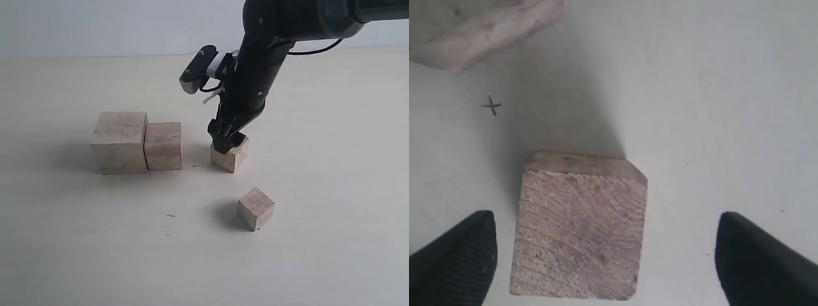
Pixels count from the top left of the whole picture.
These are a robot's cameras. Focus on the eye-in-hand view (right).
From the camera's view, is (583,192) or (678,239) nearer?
(583,192)

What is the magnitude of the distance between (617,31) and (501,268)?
0.138 metres

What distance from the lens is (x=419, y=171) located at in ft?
0.562

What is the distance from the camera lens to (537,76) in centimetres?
17.2

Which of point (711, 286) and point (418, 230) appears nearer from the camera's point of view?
point (418, 230)

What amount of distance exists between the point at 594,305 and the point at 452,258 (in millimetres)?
122

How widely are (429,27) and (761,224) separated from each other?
18.6 centimetres

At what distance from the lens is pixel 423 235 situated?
17.6cm

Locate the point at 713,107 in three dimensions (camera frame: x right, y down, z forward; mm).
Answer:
(53, -25, 184)

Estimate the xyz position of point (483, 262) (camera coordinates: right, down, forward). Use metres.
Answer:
(-0.041, 0.034, 0.108)

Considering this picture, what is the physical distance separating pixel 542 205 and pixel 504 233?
6.4 centimetres

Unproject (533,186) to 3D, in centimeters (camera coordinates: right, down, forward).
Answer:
(-3.0, 1.2, 12.7)

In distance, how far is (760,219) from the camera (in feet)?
0.644

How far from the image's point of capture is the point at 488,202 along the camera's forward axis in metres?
0.177

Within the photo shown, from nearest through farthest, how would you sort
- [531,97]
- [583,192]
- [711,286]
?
1. [583,192]
2. [531,97]
3. [711,286]

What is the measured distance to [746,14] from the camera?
17.9 centimetres

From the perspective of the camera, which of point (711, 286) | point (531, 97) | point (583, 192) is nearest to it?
point (583, 192)

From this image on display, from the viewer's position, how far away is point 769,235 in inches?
4.04

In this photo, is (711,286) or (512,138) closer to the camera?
(512,138)

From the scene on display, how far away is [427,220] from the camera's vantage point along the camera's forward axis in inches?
6.89

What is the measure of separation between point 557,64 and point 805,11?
13.5cm

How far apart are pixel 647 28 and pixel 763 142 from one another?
8.8 centimetres

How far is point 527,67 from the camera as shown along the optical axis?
0.170 m
